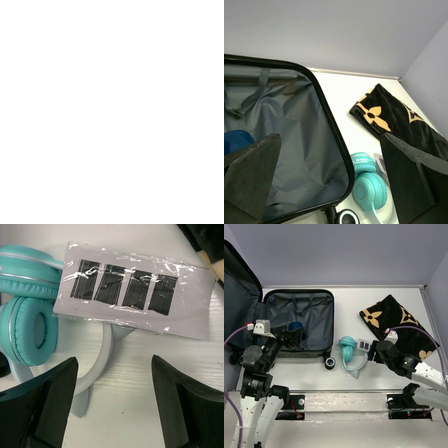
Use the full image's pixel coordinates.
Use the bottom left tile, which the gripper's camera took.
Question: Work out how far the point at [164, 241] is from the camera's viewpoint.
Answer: 8.4 inches

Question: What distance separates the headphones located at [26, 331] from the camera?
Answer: 8.0 inches

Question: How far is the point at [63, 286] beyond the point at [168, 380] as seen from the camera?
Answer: 4.2 inches

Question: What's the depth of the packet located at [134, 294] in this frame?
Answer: 8.0 inches

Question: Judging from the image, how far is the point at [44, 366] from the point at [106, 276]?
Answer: 6.3 inches

